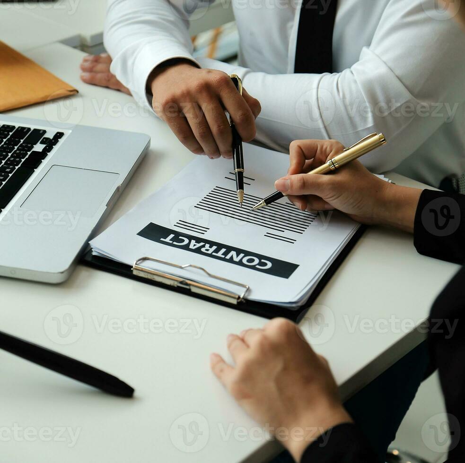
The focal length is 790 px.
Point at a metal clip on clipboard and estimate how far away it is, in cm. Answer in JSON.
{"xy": [189, 282], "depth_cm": 65.3}
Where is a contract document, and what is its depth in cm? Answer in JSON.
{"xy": [230, 231], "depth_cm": 70.5}
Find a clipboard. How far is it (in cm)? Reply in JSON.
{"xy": [213, 291], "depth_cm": 64.7}
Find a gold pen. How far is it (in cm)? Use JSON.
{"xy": [335, 162], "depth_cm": 72.4}
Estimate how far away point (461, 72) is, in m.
0.803
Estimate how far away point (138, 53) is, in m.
0.876
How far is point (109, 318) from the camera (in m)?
0.640
